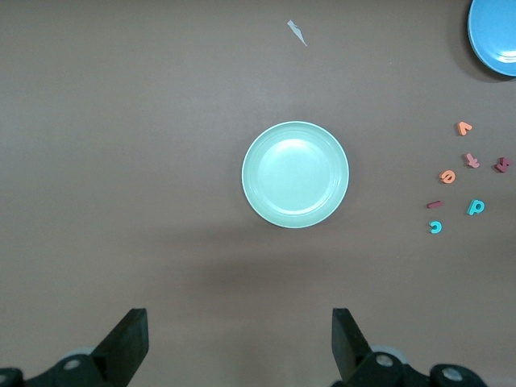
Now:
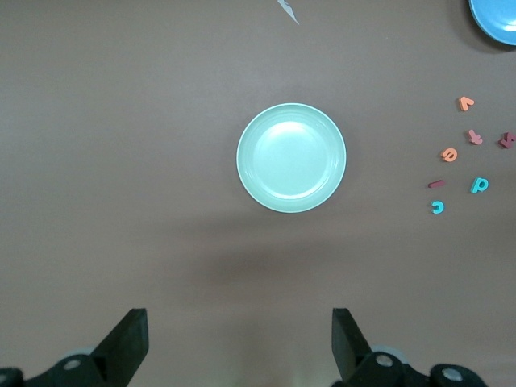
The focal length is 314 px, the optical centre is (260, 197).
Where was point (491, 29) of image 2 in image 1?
[488, 59]
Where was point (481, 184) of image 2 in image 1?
[478, 206]
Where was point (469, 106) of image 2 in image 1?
[467, 130]
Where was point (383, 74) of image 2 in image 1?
[386, 97]
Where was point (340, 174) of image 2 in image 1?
[342, 192]
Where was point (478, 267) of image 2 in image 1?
[474, 287]
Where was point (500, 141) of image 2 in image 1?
[496, 165]
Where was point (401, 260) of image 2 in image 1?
[399, 278]
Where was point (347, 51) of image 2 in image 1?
[352, 73]
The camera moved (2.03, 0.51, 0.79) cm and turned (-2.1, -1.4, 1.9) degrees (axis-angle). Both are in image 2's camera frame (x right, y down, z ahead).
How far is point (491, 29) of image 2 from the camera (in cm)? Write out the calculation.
Match in image 1: (488, 59)
Lens distortion: small
With the camera's turn undone = (488, 59) rotated by (2.1, 1.4, -1.9) degrees = (499, 34)
Shift in x = 499 - 491 = 8 px, too small to triangulate
Depth by eye ≈ 53.5 cm
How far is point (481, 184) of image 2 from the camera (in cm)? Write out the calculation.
Match in image 1: (478, 206)
Lens distortion: small
With the camera's turn undone = (478, 206) rotated by (2.1, 1.4, -1.9) degrees = (490, 187)
Shift in x = 490 - 481 = 9 px, too small to triangulate
Depth by eye ≈ 59.3 cm
